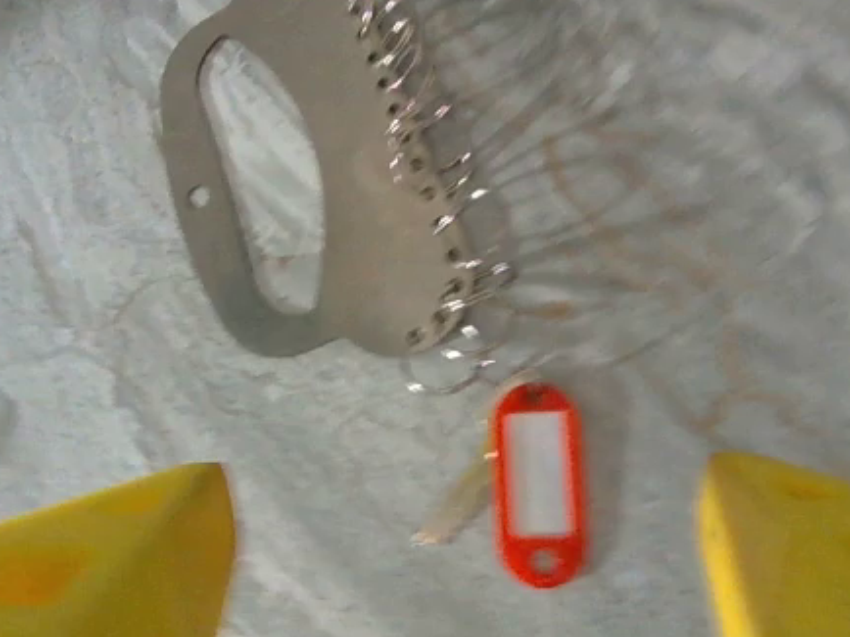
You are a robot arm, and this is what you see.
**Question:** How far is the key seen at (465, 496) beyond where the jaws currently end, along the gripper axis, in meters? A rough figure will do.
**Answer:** Approximately 0.08 m.

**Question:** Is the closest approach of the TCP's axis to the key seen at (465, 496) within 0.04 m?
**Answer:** No.

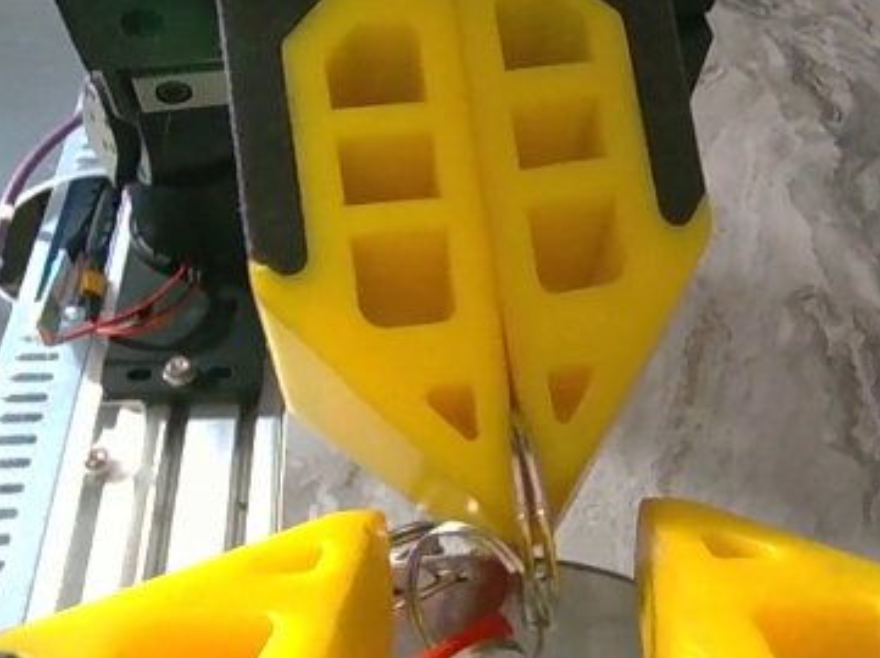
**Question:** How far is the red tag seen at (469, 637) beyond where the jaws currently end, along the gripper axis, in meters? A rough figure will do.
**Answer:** Approximately 0.01 m.

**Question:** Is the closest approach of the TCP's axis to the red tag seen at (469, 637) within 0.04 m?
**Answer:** Yes.

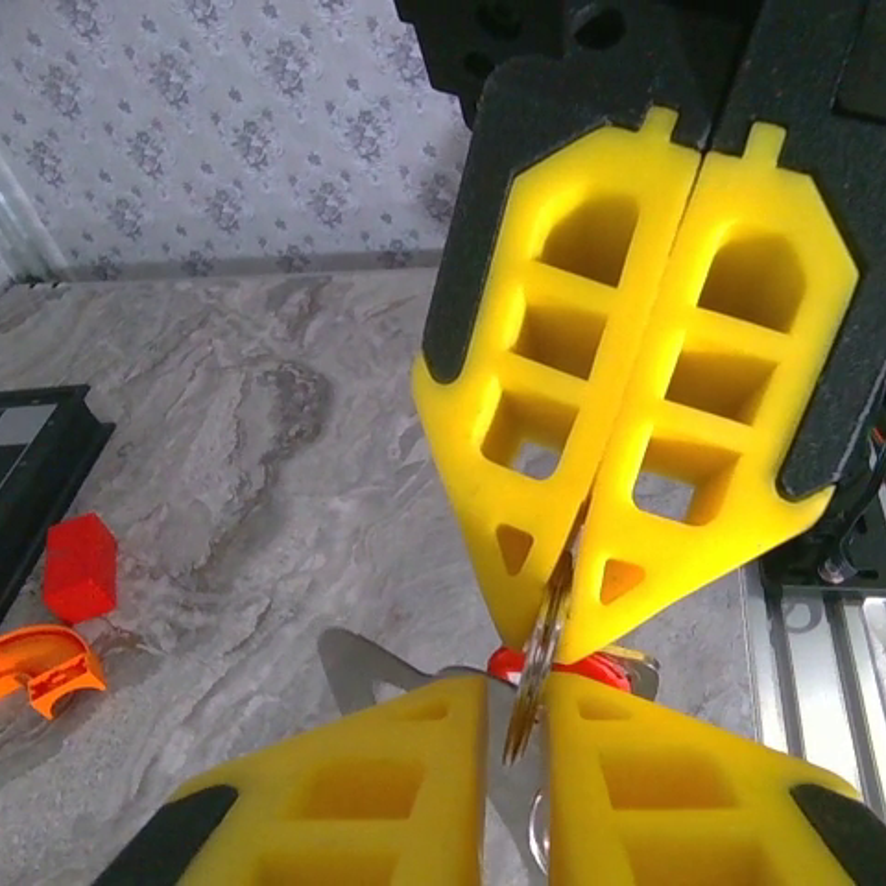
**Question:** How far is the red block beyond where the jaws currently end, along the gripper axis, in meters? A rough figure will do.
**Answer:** Approximately 0.28 m.

